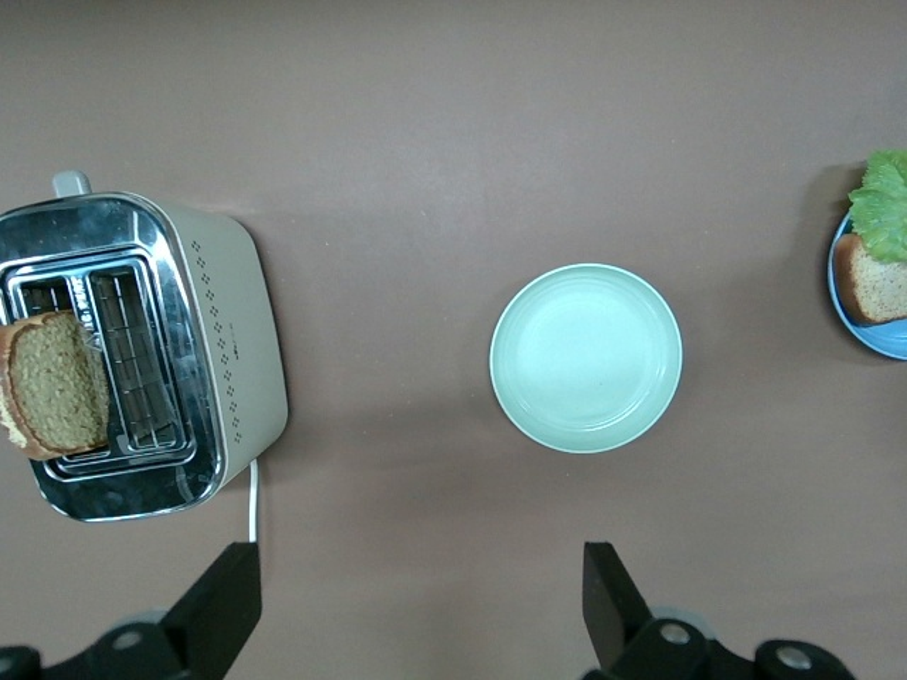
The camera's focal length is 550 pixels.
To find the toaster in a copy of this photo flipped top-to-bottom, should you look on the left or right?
Left.
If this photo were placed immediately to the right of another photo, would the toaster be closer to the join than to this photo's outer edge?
Yes.
